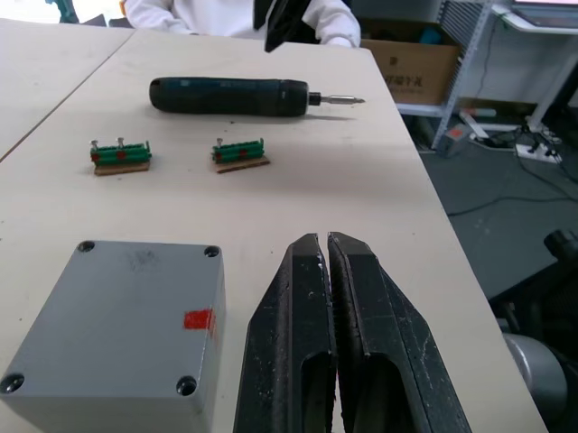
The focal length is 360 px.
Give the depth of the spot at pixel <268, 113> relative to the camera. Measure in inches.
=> The depth is 15.6 in.
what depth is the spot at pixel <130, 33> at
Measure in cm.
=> Somewhere near 55.8 cm.
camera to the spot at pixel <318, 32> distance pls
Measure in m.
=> About 0.951 m from the camera.
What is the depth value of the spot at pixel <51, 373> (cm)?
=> Roughly 12.9 cm.
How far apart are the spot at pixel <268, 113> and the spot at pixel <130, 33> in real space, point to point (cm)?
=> They're about 33.0 cm apart.
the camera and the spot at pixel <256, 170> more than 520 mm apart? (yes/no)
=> no
